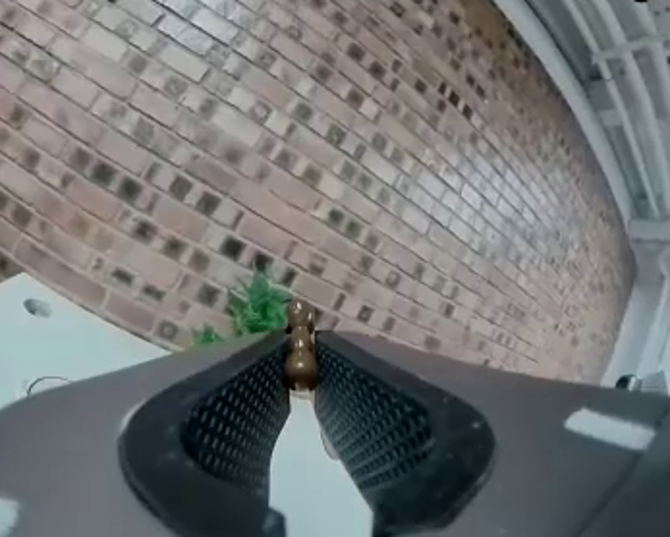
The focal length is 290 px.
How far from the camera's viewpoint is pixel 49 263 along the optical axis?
46.3 centimetres

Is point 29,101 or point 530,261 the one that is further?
point 530,261

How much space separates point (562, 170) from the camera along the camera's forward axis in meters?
1.214

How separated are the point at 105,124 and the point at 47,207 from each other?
0.222m

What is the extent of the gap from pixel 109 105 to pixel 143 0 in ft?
0.885

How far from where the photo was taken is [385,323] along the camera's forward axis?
0.876 meters

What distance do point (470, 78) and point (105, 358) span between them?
128.2 centimetres

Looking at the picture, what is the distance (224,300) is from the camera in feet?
2.148

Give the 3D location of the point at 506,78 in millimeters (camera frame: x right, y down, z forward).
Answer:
(712, -706, 923)

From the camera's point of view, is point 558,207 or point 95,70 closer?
point 95,70

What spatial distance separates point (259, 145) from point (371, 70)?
0.388m

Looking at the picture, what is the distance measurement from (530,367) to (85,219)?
1867mm

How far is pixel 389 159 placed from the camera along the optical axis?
0.756m

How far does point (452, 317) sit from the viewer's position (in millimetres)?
1007

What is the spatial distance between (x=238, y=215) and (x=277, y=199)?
9.7 cm

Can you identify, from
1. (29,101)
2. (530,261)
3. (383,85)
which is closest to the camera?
(29,101)

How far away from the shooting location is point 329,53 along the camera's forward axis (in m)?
0.610

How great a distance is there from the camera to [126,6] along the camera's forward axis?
37.5 centimetres

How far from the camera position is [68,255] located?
1.574 feet

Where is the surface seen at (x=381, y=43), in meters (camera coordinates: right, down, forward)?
(0.151, -0.623, 0.666)

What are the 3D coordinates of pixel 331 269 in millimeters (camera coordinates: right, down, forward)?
(-9, 3, 754)

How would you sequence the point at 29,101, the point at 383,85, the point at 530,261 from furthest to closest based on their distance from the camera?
1. the point at 530,261
2. the point at 383,85
3. the point at 29,101

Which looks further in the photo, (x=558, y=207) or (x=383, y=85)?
(x=558, y=207)
